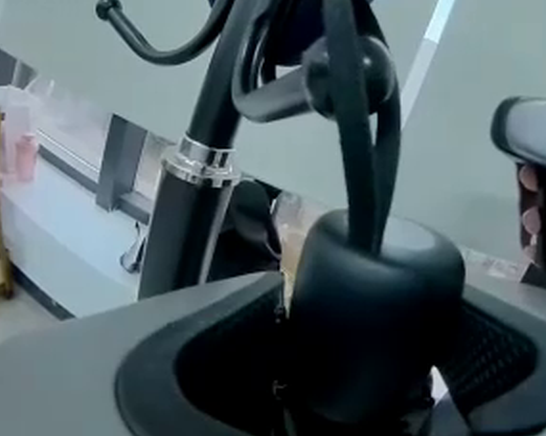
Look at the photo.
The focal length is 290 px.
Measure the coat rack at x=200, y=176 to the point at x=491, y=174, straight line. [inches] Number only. 32.4
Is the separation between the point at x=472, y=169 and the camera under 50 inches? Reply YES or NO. YES
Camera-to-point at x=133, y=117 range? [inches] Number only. 33.9
